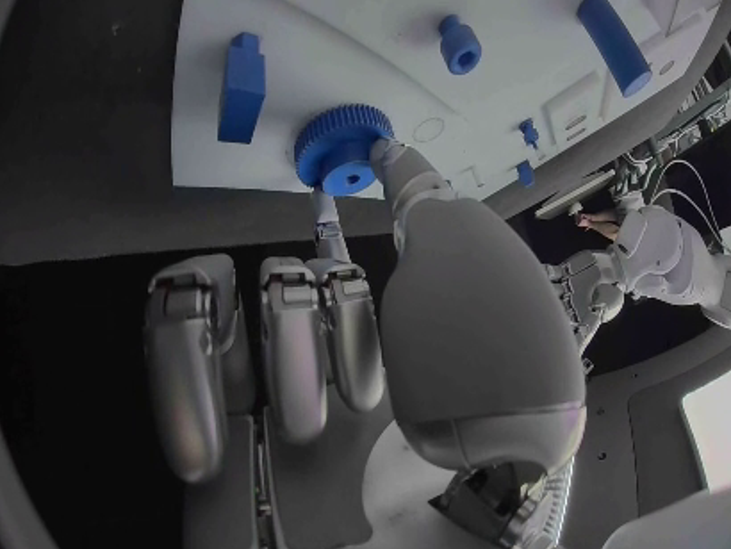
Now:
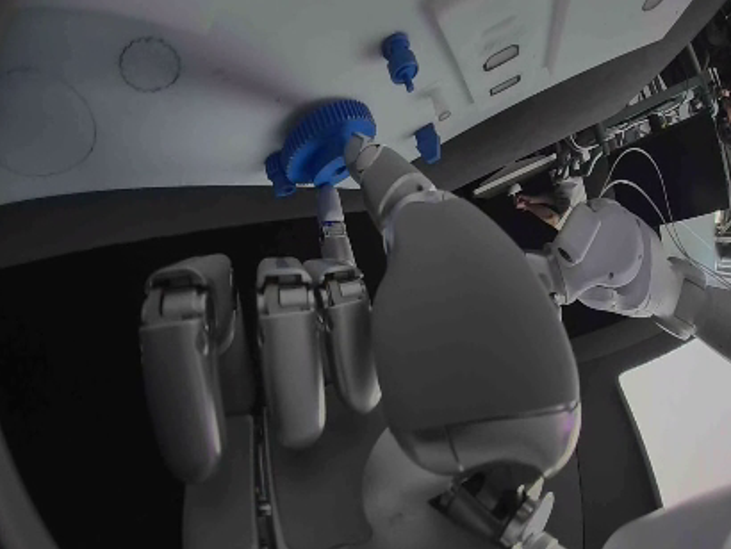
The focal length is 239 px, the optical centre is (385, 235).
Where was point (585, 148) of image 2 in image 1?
[642, 161]
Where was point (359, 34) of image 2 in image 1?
[514, 118]
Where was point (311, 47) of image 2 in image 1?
[493, 124]
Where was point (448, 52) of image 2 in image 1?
[548, 120]
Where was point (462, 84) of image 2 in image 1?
[551, 134]
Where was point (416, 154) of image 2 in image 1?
[512, 179]
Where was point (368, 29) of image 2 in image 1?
[518, 116]
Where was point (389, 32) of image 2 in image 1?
[526, 116]
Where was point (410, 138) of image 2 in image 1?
[513, 168]
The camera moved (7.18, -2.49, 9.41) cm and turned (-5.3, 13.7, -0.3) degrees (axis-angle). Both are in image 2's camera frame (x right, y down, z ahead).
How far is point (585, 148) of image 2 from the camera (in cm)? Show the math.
Match in image 1: (642, 161)
Lens distortion: too large to triangulate
Depth by eye: about 87.0 cm
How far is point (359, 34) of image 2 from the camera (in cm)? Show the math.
Match in image 1: (514, 118)
Lens distortion: too large to triangulate
Depth by eye: about 8.3 cm
